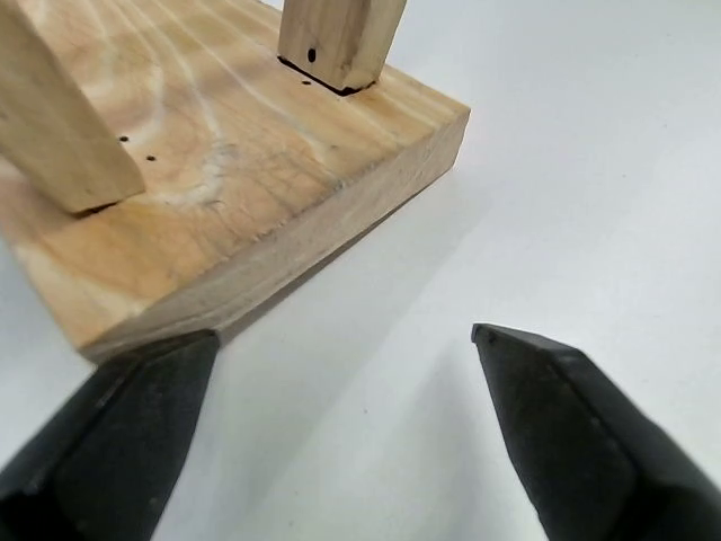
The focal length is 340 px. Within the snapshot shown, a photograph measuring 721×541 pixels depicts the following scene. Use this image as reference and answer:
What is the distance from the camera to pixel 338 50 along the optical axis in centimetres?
12.5

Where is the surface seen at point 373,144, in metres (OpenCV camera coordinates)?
(0.006, -0.054, 0.119)

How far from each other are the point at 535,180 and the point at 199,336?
0.159 meters

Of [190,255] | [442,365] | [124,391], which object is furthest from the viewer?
[442,365]

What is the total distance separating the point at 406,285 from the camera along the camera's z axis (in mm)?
129

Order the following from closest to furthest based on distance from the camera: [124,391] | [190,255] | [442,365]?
[124,391]
[190,255]
[442,365]

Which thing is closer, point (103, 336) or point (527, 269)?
point (103, 336)

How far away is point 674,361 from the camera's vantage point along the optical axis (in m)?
0.118

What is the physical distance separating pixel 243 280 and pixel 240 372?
1.33 inches

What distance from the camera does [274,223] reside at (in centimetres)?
9.3

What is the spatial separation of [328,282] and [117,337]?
0.070 m

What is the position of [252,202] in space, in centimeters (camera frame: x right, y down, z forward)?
(-2.9, -2.7, 9.5)

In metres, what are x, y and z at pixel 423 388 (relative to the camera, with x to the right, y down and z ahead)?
(0.021, 0.029, 0.109)

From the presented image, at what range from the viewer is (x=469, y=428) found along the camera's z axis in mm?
104

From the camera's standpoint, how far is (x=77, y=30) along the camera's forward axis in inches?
5.30

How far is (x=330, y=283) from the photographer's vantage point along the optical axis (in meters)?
0.129

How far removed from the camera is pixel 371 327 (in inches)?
4.71

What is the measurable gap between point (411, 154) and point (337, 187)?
0.043 m

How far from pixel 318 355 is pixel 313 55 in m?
0.117

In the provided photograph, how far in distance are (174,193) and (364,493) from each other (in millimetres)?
97

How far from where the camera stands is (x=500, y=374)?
85 millimetres

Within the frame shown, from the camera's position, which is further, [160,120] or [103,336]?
[160,120]

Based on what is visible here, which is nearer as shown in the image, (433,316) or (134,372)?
(134,372)
